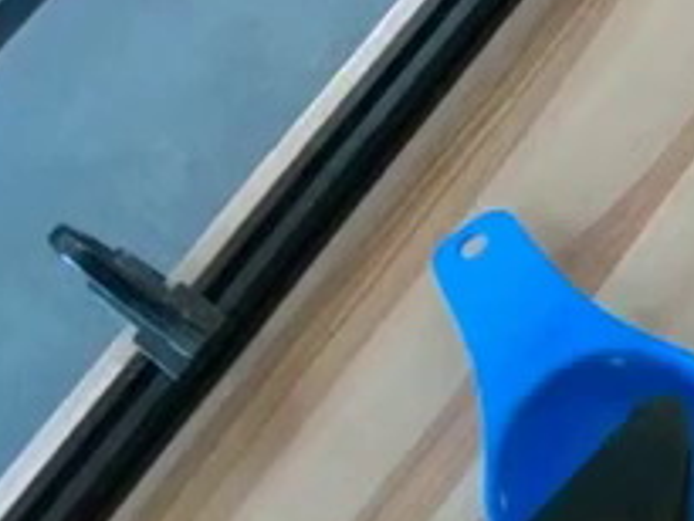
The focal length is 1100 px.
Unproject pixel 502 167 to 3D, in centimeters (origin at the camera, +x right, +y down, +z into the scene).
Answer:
(5.5, -3.3, 38.7)

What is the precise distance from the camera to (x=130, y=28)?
68.06 inches

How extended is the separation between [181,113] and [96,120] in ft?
0.451

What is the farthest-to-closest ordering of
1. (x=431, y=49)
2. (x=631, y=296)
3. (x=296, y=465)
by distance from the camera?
(x=431, y=49), (x=296, y=465), (x=631, y=296)

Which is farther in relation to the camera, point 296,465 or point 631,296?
point 296,465

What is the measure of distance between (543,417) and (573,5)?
0.173 metres

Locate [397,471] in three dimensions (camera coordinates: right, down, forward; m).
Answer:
(0.017, 0.068, 0.358)

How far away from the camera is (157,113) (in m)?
1.635

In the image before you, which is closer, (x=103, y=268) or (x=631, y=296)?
(x=631, y=296)

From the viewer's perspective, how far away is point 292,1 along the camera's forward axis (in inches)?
63.57

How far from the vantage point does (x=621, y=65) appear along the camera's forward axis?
15.09 inches

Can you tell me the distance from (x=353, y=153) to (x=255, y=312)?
65 millimetres

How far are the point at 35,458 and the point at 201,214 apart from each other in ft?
3.708

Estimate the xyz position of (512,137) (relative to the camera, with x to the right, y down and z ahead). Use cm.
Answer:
(5.9, -4.4, 39.0)

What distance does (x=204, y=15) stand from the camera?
5.495 feet

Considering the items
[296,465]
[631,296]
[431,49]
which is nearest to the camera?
[631,296]

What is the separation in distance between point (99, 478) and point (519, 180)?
169 mm

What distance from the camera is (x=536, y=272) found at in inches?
12.61

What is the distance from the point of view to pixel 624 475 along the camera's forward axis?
8.2 cm

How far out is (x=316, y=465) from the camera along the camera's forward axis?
372 mm

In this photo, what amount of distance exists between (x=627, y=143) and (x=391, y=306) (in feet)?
0.324

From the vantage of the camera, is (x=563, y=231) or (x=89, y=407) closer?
(x=563, y=231)

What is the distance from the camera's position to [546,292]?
31.4cm
